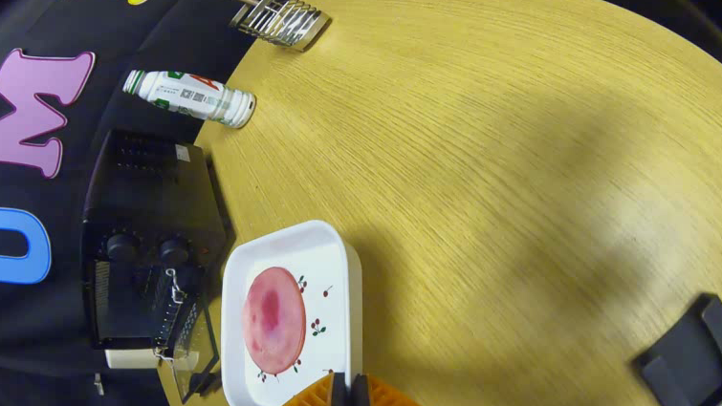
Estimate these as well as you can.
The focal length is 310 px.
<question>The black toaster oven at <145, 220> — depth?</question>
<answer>0.278 m</answer>
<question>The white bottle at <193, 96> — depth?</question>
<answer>0.356 m</answer>
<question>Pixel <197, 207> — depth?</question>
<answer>0.347 m</answer>
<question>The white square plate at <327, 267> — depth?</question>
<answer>0.180 m</answer>
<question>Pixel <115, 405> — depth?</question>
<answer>0.599 m</answer>
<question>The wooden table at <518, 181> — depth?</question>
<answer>0.156 m</answer>
